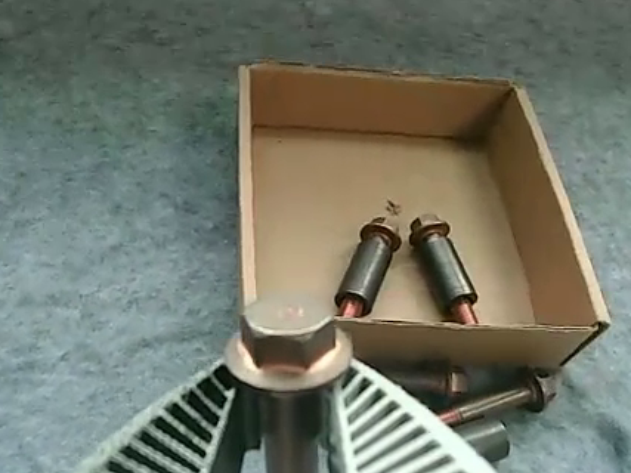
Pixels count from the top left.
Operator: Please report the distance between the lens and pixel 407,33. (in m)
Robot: From where the picture was taken, pixel 407,33 is about 0.472m away.
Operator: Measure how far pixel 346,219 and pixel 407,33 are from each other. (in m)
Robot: Measured point to point, pixel 346,219 and pixel 407,33 are 0.189m apart.
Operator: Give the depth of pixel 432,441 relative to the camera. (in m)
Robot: Pixel 432,441 sits 0.095m from the camera.
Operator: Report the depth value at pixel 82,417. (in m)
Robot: The depth of pixel 82,417 is 0.254m.
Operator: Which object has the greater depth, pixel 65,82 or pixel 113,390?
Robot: Seen from the camera, of pixel 65,82 and pixel 113,390 the further one is pixel 65,82.
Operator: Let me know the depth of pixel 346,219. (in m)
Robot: The camera is separated from pixel 346,219 by 0.345m.
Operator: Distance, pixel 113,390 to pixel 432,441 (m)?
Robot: A straight line from pixel 113,390 to pixel 432,441 would be 0.198m long.
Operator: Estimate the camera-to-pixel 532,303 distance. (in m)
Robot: From the lens, pixel 532,303 is about 0.327m away.
